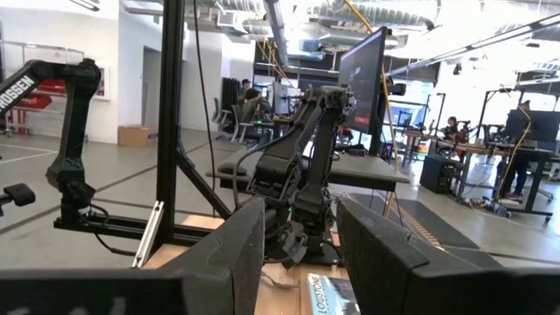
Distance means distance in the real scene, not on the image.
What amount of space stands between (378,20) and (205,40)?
3.109 m

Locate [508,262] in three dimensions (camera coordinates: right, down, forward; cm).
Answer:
(202.6, 92.8, 253.0)

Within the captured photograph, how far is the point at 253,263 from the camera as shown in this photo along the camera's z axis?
8.1 centimetres

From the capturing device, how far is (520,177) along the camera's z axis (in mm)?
3718

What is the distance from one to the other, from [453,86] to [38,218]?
19.857ft

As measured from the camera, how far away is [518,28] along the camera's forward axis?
3851mm

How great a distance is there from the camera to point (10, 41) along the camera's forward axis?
470.3 cm

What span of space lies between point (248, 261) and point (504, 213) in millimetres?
4773

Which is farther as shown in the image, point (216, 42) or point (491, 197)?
point (216, 42)

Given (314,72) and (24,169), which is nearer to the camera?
(24,169)

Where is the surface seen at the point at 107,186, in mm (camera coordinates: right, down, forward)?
(-1980, 336, 3237)

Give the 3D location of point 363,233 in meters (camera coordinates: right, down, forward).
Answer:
(0.023, 0.021, 0.078)

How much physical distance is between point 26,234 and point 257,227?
114.75 inches

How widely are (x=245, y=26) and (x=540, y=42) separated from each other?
4.853 metres

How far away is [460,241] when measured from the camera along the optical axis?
2.856m

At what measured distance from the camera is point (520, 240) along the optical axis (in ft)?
10.037

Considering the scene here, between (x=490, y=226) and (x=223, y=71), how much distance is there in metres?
4.876

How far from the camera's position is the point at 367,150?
4.998ft

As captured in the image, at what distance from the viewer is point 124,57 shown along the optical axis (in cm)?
499.5

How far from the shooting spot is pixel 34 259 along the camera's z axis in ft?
6.195

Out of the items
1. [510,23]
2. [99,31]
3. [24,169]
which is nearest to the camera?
[24,169]

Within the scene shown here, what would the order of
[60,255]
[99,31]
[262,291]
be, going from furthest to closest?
[99,31] → [60,255] → [262,291]

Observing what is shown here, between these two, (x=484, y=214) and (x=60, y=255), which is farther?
(x=484, y=214)
